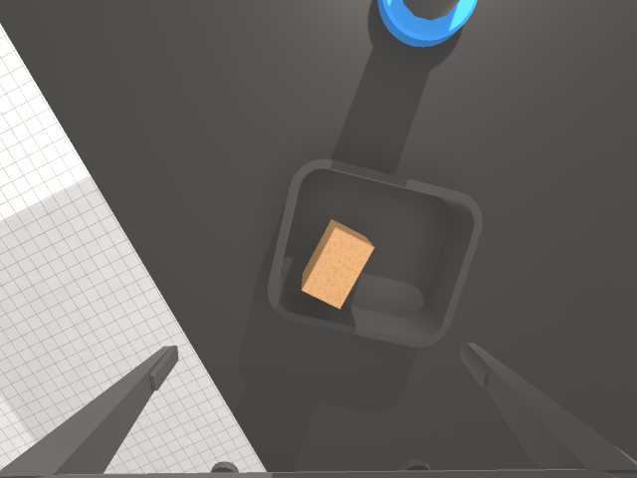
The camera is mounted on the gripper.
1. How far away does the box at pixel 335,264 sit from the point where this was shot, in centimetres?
31.5 cm
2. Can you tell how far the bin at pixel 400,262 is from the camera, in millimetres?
376 mm
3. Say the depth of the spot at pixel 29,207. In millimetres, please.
953 mm
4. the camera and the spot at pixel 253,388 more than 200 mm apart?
yes
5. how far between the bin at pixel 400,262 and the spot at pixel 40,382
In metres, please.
1.219 m
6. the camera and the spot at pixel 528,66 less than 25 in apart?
yes
